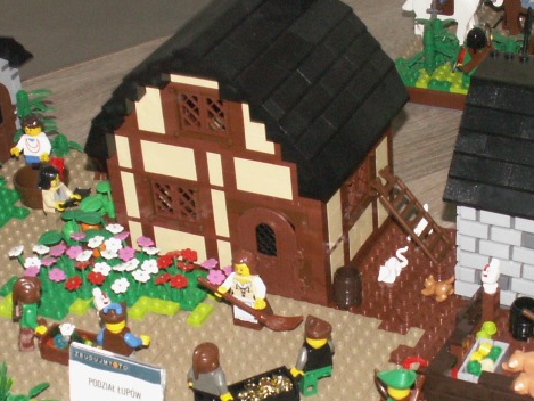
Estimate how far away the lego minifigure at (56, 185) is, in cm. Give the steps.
Edges: (51, 164), (51, 214)
Actual span ≈ 3.1 cm
Span in pixels = 214 - 164 = 50 px
Focal length ≈ 1380 px
Depth = focal length * actual span / span in pixels = 1380 * 3.1 / 50 = 85.6 cm
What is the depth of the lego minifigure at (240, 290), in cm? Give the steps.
Edges: (231, 268), (262, 327)
Actual span ≈ 3.5 cm
Span in pixels = sqrt((262 - 231)^2 + (327 - 268)^2) = 67 px
Depth = focal length * actual span / span in pixels = 1380 * 3.5 / 67 = 72.1 cm
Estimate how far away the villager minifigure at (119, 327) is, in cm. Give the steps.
Edges: (122, 304), (122, 355)
Actual span ≈ 2.6 cm
Span in pixels = 355 - 304 = 51 px
Depth = focal length * actual span / span in pixels = 1380 * 2.6 / 51 = 70.4 cm
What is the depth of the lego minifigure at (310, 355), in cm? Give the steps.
Edges: (323, 319), (305, 395)
Actual span ≈ 3.8 cm
Span in pixels = sqrt((323 - 305)^2 + (395 - 319)^2) = 78 px
Depth = focal length * actual span / span in pixels = 1380 * 3.8 / 78 = 67.2 cm
